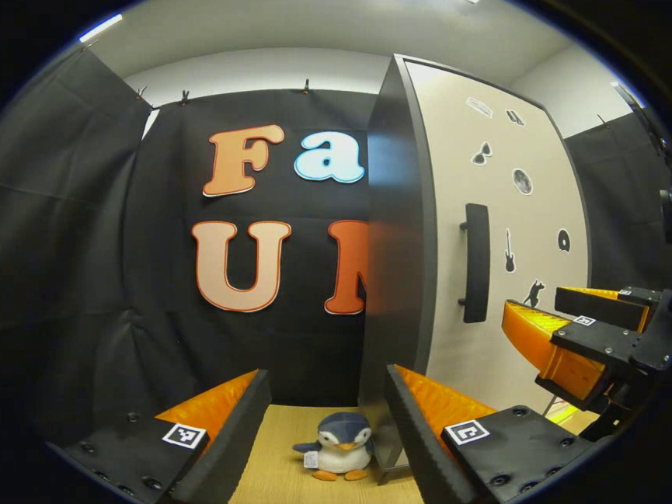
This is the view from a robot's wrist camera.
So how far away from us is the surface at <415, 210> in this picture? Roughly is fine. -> ~31 centimeters
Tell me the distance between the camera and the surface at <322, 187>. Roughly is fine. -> ~81 centimeters
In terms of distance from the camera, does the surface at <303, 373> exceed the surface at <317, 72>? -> no
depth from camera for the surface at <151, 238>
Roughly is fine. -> ~67 centimeters
